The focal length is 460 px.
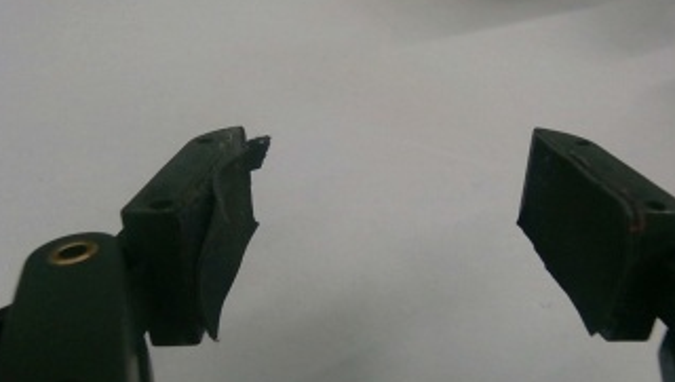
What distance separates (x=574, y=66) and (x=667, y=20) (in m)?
0.110

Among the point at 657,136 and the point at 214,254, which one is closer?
the point at 214,254

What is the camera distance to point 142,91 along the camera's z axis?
0.209 metres

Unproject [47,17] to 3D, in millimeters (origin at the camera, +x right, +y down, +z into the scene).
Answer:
(-148, -89, 242)

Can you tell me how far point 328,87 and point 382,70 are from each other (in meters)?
0.032

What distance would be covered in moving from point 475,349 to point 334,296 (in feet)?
0.154

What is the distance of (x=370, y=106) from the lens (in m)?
0.213

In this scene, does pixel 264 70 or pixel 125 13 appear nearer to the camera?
pixel 264 70

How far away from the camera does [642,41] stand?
27.1 cm

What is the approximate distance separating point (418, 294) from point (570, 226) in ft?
0.232

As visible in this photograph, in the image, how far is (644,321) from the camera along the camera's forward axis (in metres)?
0.078

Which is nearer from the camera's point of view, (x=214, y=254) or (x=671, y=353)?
(x=671, y=353)

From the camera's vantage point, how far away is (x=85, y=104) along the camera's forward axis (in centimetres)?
20.1

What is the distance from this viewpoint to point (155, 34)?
23.9 cm

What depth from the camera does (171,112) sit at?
0.659ft

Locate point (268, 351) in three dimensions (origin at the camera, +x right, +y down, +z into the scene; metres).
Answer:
(-0.020, 0.047, 0.136)

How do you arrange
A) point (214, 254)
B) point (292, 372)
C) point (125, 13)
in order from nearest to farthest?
point (214, 254)
point (292, 372)
point (125, 13)

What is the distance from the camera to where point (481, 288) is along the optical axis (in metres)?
0.153

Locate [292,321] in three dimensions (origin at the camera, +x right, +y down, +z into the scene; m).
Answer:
(-0.014, 0.040, 0.142)

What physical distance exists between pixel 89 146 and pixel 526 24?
0.805 feet

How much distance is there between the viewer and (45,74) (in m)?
0.212

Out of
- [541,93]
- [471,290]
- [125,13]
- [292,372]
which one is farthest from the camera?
[125,13]

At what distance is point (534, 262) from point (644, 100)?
0.137 meters
